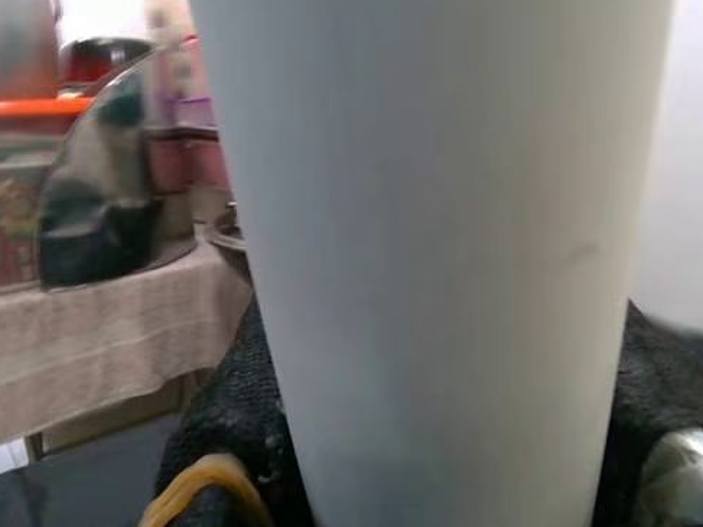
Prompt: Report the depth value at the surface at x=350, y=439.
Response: 6.2cm

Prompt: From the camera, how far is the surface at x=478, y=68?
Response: 4.4cm

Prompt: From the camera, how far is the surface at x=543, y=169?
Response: 4.9cm

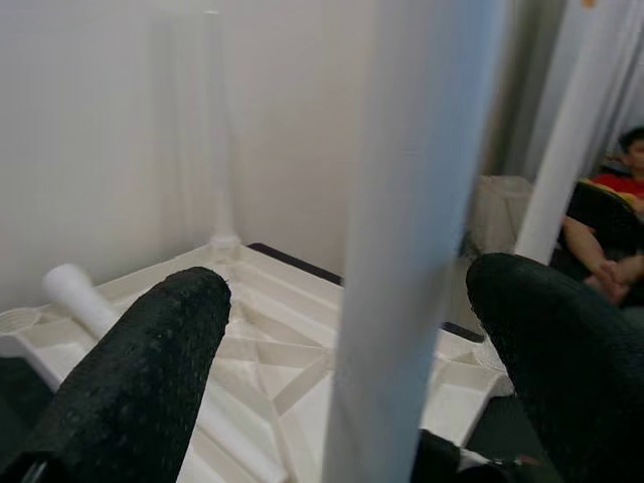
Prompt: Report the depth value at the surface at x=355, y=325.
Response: 9.6cm

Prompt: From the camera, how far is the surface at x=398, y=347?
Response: 9.3cm

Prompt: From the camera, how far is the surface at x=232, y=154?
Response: 75.1cm

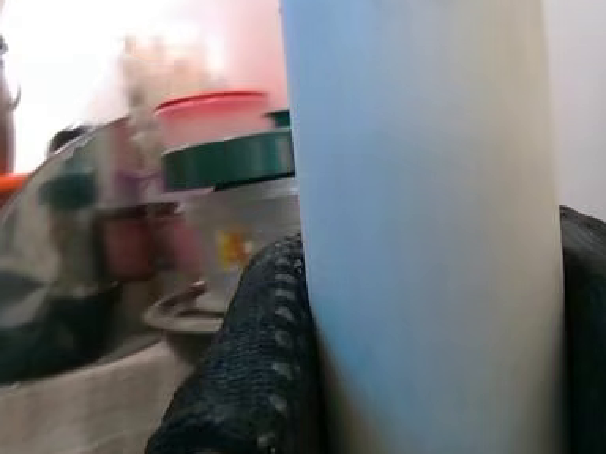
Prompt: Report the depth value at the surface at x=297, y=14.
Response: 7.0cm

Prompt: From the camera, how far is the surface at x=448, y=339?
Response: 6.5cm

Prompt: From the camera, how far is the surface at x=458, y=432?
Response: 6.6cm

